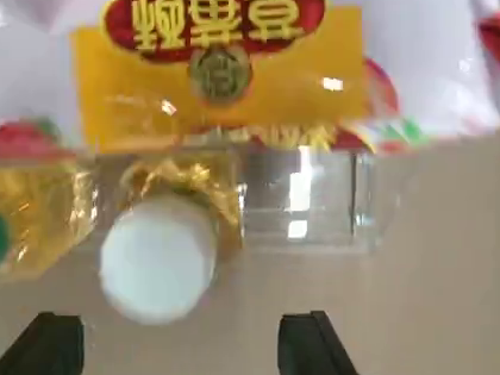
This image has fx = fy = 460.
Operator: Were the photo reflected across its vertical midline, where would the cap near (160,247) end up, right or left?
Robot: right
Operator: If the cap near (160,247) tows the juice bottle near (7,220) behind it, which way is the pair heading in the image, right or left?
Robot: right
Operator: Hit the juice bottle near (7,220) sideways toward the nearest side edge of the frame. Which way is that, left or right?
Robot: left
